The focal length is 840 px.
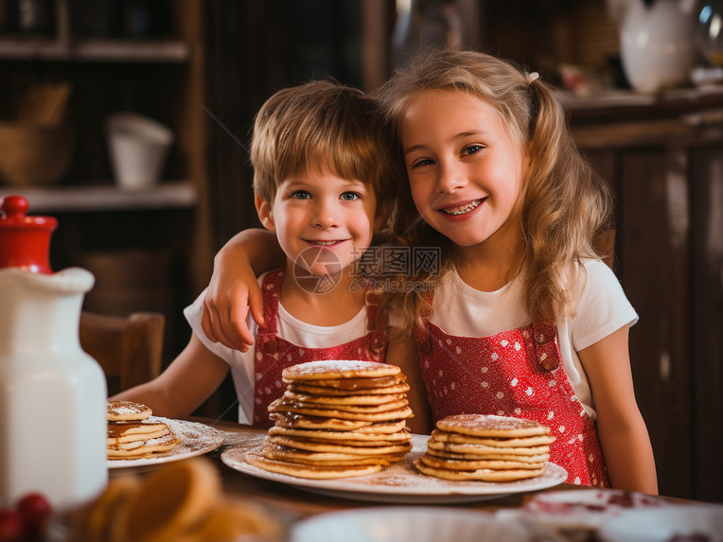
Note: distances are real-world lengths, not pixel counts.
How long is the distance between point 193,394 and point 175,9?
235cm

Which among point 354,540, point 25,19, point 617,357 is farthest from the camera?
point 25,19

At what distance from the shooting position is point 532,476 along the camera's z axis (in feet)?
2.90

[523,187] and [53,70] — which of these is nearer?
[523,187]

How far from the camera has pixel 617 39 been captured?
2935mm

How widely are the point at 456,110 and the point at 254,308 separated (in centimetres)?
44

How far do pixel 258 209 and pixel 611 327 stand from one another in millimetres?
637

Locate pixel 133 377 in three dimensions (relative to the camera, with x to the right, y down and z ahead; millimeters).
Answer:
(-404, 190, 1495)

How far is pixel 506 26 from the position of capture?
3176 millimetres

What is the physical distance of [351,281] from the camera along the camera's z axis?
4.86 ft

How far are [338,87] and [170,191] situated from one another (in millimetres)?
1896

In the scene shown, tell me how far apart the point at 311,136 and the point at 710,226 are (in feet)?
4.23

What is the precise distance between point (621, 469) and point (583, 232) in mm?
389

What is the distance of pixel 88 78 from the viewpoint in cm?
335

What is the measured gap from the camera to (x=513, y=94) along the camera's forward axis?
138 centimetres

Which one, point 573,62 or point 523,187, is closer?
point 523,187

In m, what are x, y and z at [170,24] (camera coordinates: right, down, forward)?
(-0.78, -1.01, 3.43)

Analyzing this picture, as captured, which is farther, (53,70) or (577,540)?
(53,70)

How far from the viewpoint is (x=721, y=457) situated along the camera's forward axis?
2179 millimetres

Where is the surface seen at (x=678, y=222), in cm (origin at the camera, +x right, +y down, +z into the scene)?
(85, -13, 225)

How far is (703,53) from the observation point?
2187 mm

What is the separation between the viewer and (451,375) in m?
1.36

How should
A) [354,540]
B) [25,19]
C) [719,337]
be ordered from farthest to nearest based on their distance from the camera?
[25,19]
[719,337]
[354,540]
